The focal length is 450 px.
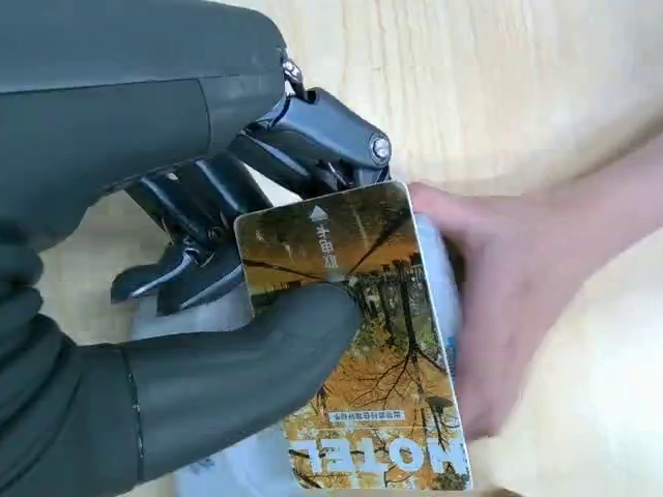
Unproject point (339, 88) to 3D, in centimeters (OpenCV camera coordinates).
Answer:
(0.4, -7.3, 20.1)

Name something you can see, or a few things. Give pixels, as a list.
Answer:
- hotel card (365, 331)

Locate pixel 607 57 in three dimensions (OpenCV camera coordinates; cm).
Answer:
(19.1, -13.2, 29.5)

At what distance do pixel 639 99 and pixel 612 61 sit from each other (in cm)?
3.8

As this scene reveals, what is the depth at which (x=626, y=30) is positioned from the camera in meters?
0.307

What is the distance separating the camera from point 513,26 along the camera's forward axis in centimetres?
25.3

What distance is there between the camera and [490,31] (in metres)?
0.244

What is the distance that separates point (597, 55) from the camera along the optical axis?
290 millimetres

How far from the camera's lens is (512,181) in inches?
9.58

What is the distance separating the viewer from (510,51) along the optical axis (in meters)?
0.251

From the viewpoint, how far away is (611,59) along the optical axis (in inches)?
11.69

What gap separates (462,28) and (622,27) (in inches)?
6.31

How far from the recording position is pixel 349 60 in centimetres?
20.4
